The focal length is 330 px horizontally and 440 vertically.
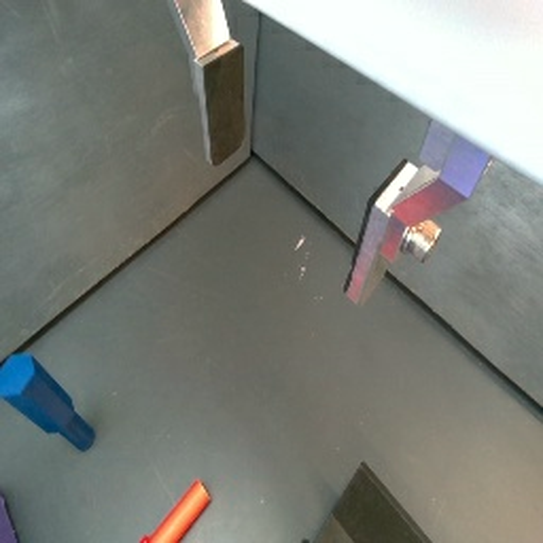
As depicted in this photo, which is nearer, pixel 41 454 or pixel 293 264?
pixel 41 454

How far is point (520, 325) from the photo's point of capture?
11.36 inches

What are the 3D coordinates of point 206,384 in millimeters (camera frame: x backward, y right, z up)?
(-301, -53, -76)

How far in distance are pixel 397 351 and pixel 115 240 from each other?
298mm

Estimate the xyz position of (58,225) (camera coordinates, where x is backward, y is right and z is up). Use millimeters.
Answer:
(-322, -202, 35)

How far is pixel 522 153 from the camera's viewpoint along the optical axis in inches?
2.37

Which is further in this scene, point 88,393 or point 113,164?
point 113,164

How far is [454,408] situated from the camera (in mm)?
291

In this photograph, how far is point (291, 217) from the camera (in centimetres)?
39.5

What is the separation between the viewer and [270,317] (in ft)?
1.093

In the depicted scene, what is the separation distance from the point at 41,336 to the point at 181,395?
5.98 inches

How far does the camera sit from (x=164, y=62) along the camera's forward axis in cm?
37.0

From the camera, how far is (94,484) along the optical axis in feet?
0.863

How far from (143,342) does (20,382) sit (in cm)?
12.7

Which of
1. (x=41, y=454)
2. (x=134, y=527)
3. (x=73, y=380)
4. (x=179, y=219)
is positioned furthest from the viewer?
(x=179, y=219)

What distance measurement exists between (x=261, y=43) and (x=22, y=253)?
323 millimetres

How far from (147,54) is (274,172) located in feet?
0.583

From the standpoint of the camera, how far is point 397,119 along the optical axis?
337 millimetres

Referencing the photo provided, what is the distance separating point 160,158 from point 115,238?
83 millimetres

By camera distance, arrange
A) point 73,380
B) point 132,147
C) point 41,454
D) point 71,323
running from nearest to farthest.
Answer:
point 41,454 < point 73,380 < point 71,323 < point 132,147

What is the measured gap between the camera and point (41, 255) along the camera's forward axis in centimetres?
31.5

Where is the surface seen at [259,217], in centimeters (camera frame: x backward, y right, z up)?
(-39.5, -0.6, 5.0)

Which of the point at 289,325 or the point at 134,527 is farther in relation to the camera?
the point at 289,325
